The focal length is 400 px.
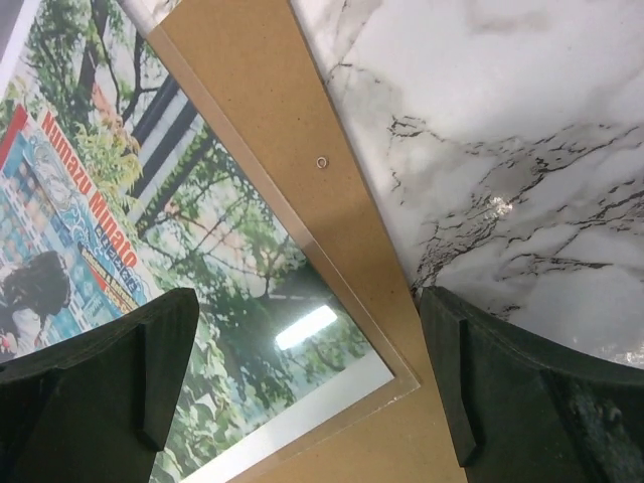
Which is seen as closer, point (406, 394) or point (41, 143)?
point (406, 394)

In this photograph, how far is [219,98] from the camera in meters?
0.18

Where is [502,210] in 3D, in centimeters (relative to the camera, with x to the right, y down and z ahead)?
(6.2, -1.1, 13.7)

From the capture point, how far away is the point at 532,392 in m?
0.07

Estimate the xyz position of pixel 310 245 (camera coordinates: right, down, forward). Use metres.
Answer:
(-0.006, 0.001, 0.172)

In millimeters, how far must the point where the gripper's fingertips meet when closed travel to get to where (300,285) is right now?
28

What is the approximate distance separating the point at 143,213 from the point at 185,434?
127 mm

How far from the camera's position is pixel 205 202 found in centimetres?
19.6

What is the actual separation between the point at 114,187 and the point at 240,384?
13.3cm

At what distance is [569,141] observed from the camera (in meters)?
0.13

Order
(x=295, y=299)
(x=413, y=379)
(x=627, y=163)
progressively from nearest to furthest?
(x=627, y=163), (x=413, y=379), (x=295, y=299)

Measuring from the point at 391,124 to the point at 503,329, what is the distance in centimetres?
8.7

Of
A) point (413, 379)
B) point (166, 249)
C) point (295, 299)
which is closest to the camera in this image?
point (413, 379)

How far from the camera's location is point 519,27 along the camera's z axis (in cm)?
12.7

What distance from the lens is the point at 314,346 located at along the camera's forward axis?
0.578ft

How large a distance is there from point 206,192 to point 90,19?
126 mm

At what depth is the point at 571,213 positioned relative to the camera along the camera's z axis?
0.13 m

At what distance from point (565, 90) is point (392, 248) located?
7.7cm

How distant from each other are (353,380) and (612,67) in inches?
5.66

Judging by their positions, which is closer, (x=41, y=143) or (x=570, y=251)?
(x=570, y=251)

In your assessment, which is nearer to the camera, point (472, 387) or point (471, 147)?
point (472, 387)

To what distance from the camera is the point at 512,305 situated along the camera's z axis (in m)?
0.14

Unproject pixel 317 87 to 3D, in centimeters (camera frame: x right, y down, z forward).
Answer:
(-0.3, -6.4, 16.0)

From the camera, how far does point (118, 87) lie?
215 millimetres

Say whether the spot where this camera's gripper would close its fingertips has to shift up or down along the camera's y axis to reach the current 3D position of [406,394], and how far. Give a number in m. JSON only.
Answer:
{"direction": "down", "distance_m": 0.041}

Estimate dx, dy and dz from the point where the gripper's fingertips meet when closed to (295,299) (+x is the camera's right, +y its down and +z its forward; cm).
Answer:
(-0.7, 0.5, 3.0)

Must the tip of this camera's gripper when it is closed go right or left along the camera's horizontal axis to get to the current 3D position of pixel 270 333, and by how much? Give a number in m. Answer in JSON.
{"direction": "left", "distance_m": 0.020}
